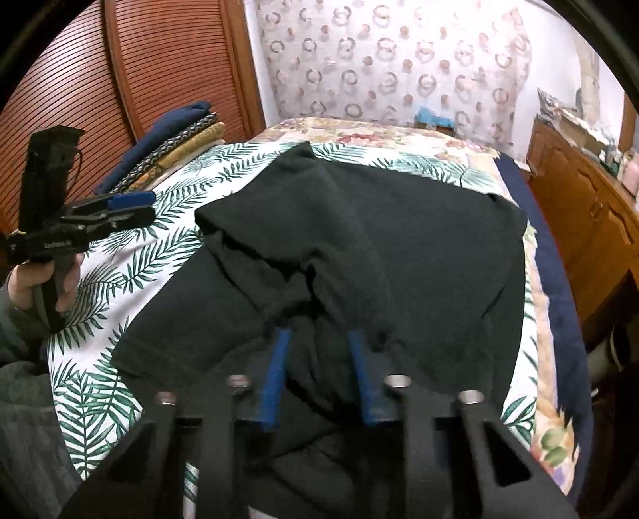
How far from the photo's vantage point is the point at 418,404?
66mm

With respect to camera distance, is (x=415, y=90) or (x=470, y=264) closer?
(x=470, y=264)

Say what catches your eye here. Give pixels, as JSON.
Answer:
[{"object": "small garment", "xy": [360, 248]}]

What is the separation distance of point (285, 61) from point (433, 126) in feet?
4.56

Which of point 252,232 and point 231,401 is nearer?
point 231,401

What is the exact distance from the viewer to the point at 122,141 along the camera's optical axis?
602 millimetres

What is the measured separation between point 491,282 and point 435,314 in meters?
0.05

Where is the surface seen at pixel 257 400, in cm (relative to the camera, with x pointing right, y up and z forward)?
(-1.9, -4.1, 7.2)

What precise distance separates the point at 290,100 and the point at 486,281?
2.42 metres

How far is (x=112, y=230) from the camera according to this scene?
0.520 feet

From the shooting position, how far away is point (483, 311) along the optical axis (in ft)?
0.44

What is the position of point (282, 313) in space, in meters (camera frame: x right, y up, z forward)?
(-0.021, -0.023, 0.146)

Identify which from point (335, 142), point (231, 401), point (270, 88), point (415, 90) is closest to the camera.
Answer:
point (231, 401)

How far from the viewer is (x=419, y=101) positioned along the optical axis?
1.57 metres

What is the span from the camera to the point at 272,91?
6.286 feet

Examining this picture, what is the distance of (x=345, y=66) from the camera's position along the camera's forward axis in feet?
5.07

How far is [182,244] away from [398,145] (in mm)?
1268

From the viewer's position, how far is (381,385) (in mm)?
78
